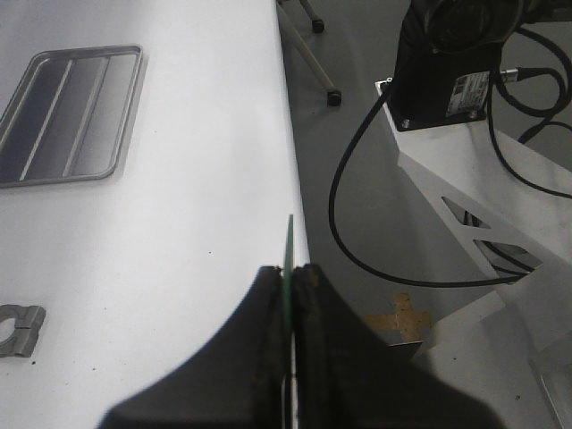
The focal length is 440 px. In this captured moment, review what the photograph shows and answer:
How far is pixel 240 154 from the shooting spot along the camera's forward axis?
1.505ft

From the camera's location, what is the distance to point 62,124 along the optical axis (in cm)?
49.9

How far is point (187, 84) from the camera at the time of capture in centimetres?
54.0

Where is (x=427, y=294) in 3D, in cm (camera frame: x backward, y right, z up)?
(-117.6, 37.6, -26.6)

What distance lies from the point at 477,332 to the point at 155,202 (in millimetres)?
473

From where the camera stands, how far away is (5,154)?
1.550 feet

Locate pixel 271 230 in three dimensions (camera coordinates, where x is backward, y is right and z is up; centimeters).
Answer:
(-39.6, -1.4, -3.2)

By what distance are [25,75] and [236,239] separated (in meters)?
0.372

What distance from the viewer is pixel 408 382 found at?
0.212 feet

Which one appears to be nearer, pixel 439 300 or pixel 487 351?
pixel 487 351

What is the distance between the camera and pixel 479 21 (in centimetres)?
35.2

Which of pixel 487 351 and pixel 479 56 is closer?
pixel 479 56

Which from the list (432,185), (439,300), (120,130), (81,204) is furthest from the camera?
(439,300)

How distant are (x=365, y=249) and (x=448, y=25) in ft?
3.197

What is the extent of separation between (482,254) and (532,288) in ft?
0.193

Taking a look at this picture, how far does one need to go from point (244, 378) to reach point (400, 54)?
424mm

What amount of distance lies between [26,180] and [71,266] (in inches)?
4.80

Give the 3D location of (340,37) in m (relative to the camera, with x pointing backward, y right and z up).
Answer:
(-1.946, 0.236, 0.697)

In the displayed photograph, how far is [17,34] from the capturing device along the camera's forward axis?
24.95 inches

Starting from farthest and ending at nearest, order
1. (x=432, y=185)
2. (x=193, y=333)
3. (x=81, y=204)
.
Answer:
(x=432, y=185)
(x=81, y=204)
(x=193, y=333)

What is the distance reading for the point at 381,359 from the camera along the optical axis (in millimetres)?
73

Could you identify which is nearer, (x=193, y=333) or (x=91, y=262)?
(x=193, y=333)

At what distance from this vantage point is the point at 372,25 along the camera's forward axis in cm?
198.8
